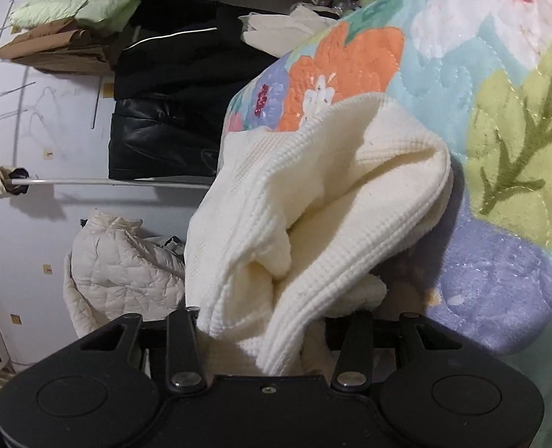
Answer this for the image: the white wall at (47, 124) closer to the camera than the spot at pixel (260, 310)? No.
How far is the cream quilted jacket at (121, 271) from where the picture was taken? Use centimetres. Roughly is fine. About 85 centimetres.
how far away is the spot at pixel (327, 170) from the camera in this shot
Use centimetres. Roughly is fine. About 9 centimetres.
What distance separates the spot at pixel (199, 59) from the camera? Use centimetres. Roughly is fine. About 83 centimetres.
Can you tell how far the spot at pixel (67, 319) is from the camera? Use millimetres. About 1183 millimetres.
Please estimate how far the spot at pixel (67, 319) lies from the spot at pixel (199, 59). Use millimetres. About 1482 millimetres.
